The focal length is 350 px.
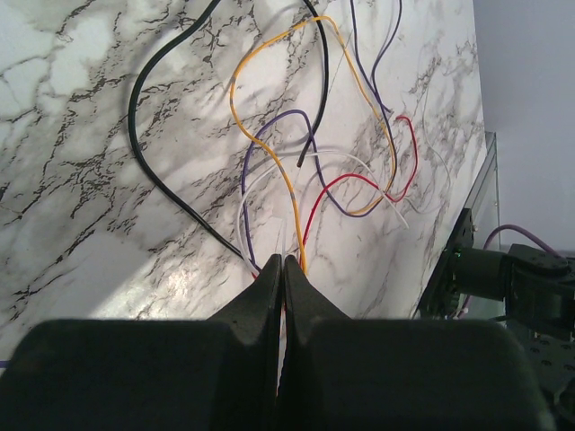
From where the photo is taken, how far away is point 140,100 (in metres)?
0.143

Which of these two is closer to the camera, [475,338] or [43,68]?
[475,338]

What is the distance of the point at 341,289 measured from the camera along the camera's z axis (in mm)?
271

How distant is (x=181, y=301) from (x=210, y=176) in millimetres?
61

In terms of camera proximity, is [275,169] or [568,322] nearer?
[275,169]

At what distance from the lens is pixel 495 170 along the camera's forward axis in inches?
26.31

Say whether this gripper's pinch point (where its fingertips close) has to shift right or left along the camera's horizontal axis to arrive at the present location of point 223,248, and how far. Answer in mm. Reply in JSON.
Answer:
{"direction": "left", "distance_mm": 27}

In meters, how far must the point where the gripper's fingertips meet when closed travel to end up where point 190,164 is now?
0.059

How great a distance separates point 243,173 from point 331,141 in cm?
8.7

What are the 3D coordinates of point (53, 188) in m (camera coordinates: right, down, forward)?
(-0.082, -0.010, 0.122)

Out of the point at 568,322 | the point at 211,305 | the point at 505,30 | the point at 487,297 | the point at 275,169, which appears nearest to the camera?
the point at 211,305

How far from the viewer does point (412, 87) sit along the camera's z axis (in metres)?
0.344

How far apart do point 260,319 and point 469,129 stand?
1.706 feet

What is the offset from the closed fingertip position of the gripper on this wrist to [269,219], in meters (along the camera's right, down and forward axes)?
(-0.004, -0.016, 0.055)

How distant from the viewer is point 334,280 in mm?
263

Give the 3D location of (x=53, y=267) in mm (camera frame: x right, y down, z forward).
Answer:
(-83, 18, 124)

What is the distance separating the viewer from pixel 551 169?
0.626 m

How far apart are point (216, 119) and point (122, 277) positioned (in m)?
0.084

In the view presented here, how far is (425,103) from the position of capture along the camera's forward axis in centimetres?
37.0

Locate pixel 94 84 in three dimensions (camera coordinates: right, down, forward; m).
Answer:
(-0.071, -0.049, 0.129)

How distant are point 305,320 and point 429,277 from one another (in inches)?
15.05

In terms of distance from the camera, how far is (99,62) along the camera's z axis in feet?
0.427

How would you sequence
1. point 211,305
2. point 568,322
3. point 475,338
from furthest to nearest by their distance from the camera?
1. point 568,322
2. point 211,305
3. point 475,338

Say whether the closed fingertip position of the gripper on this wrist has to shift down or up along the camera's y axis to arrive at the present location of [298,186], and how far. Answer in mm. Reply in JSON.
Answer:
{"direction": "up", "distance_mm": 37}

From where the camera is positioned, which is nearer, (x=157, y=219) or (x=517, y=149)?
(x=157, y=219)

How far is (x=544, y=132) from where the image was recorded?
59.5cm

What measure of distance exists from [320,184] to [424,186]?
0.637 feet
